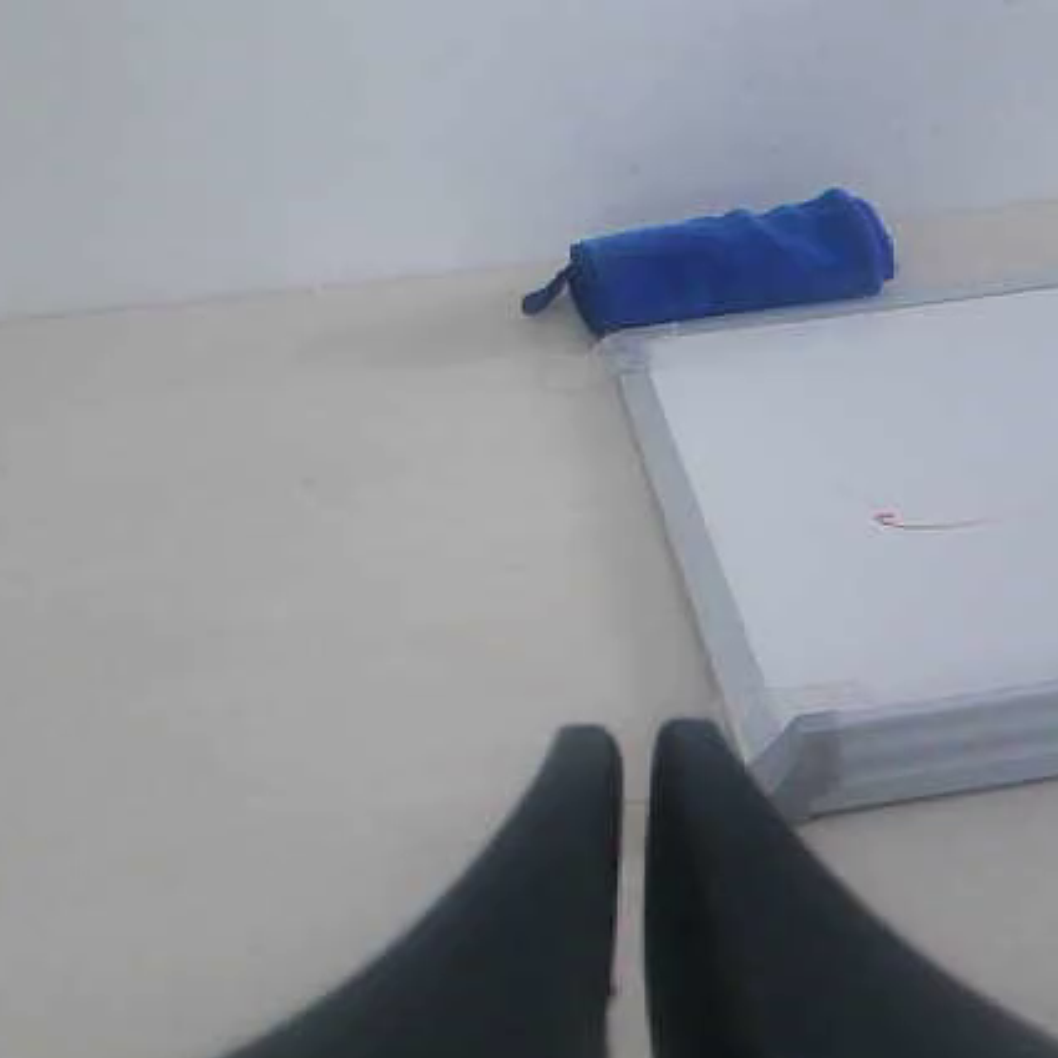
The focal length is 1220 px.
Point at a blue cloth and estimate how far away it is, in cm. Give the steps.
Pixel: (820, 250)
Opposite edges: (541, 288), (888, 237)
Size in the image = √((888 - 541)² + (288 - 237)²) = 351 px
Physical size ≈ 17.2 cm
Depth = focal length · physical size / size in the image = 1220 · 17.2 / 351 = 59.8 cm
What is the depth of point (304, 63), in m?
0.59
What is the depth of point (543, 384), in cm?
55.8
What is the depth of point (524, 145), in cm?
63.2
